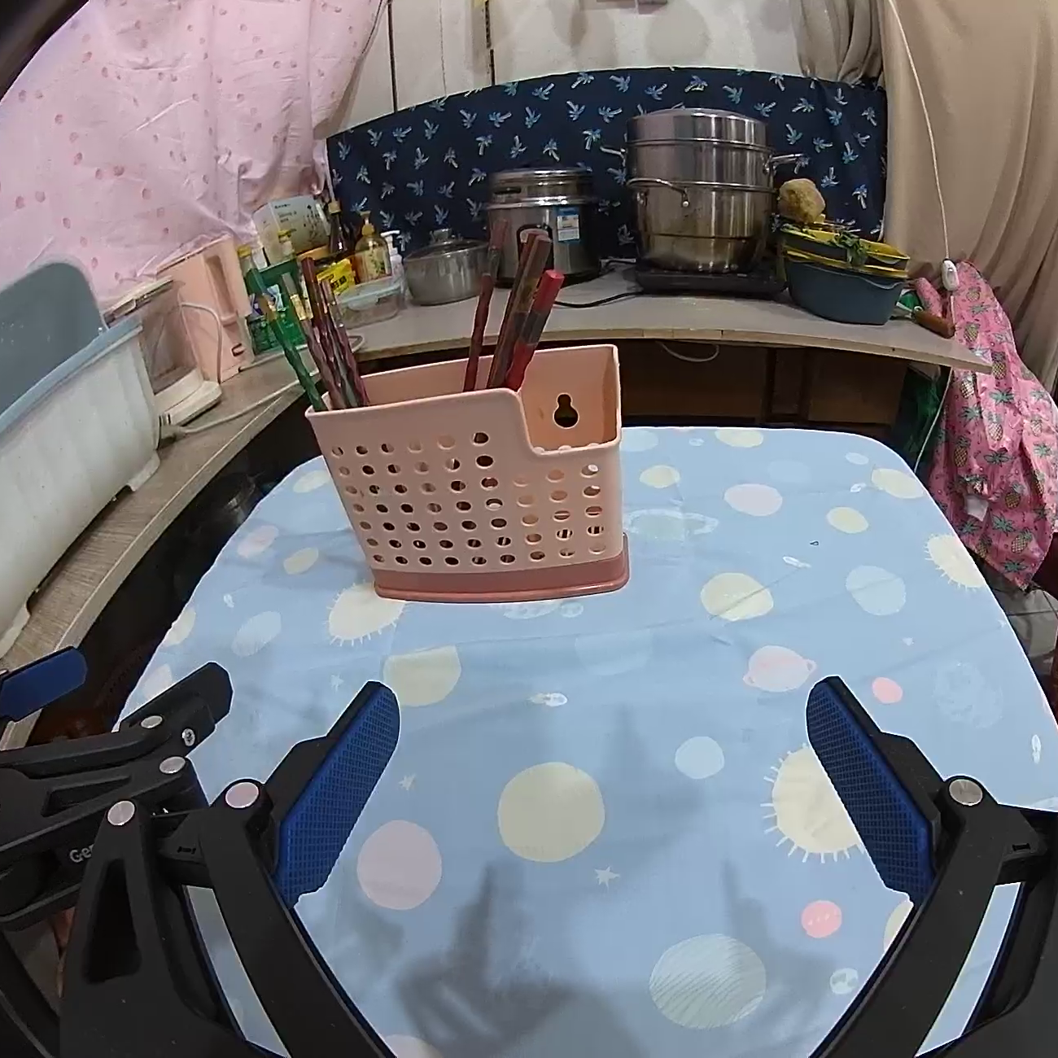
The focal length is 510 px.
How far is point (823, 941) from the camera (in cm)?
15.6
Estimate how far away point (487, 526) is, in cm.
29.9
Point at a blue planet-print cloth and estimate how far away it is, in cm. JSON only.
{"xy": [601, 846], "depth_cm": 20.6}
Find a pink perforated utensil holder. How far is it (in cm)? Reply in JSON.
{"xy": [484, 494], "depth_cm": 28.3}
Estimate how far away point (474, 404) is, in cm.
24.6
